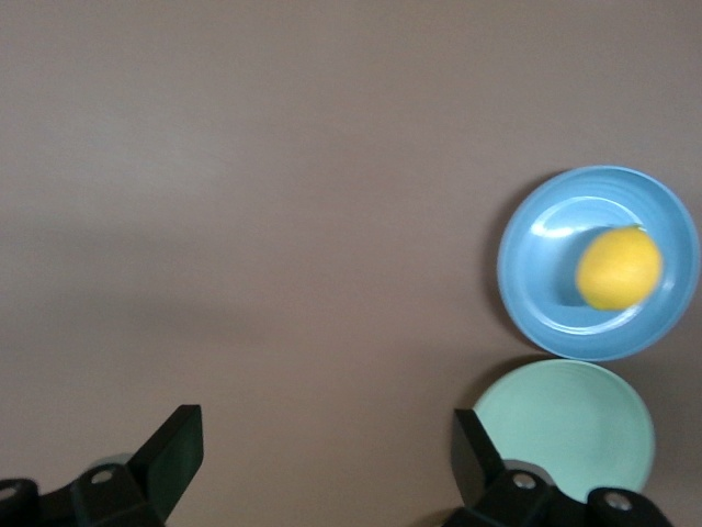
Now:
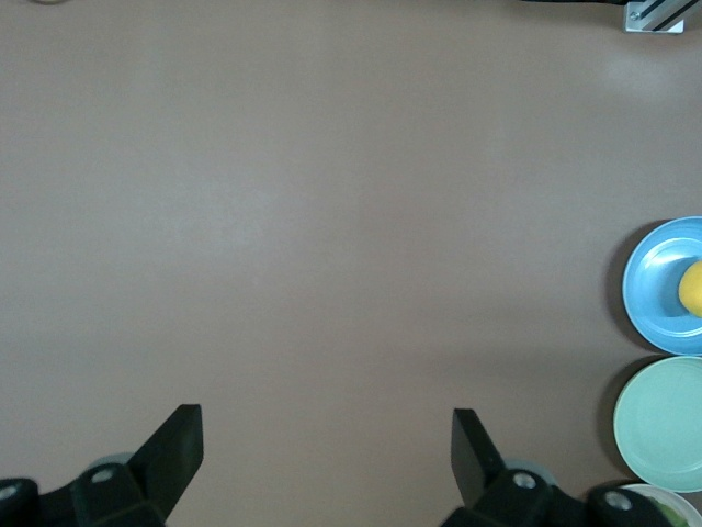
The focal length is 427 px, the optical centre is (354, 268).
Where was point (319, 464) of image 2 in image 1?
[86, 448]
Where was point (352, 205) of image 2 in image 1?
[144, 106]
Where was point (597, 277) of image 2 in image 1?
[472, 241]
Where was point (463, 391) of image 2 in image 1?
[278, 375]
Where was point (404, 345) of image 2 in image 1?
[203, 305]
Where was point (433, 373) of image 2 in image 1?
[240, 347]
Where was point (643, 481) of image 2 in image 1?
hidden
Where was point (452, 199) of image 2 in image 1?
[283, 111]
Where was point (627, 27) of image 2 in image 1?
out of view
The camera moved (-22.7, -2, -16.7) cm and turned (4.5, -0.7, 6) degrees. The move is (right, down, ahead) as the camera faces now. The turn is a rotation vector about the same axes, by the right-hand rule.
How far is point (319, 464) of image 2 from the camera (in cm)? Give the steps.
Match in image 1: (86, 448)
Lens distortion: small
With the camera's turn undone = (86, 448) rotated by (-4.5, 0.7, -6) degrees = (105, 516)
Shift in x = 105 - 319 = -214 px
Pixels from centre = 105 - 354 = -249 px
Depth = (focal length * move right - pixels from centre * move ahead) / shift = (427 * (-22.7) - (-249) * (-16.7)) / (-214) = (-9692.9 - 4158.3) / (-214) = -13851.2 / (-214) = 64.7 cm
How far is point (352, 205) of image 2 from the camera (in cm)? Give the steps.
Match in image 1: (144, 106)
Lens distortion: small
With the camera's turn undone = (144, 106) rotated by (-4.5, 0.7, -6) degrees = (142, 166)
Shift in x = 142 - 352 = -210 px
Pixels from centre = 142 - 354 = -212 px
Depth = (focal length * move right - pixels from centre * move ahead) / shift = (427 * (-22.7) - (-212) * (-16.7)) / (-210) = (-9692.9 - 3540.4) / (-210) = -13233.3 / (-210) = 63.0 cm
